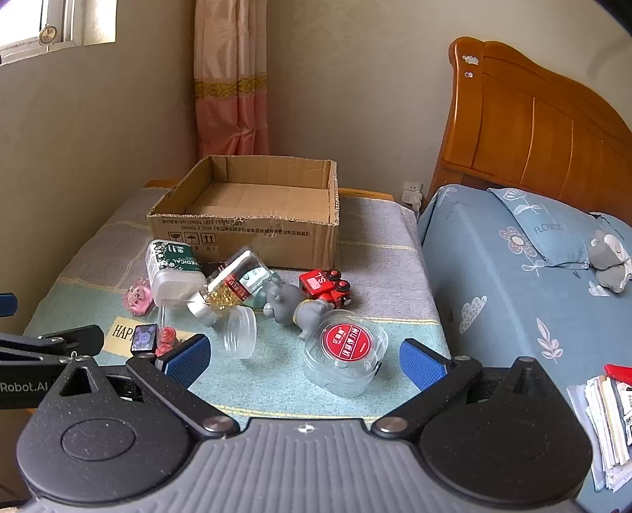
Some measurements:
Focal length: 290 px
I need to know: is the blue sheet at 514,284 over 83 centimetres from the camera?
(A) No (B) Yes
A
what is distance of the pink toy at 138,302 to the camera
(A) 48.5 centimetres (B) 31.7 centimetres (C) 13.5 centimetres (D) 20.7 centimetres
B
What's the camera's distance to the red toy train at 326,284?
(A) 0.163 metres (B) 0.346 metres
B
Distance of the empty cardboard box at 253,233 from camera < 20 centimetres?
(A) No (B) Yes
A
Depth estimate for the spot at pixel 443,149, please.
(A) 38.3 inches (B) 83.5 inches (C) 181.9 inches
A
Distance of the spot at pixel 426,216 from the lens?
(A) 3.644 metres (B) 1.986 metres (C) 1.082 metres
C
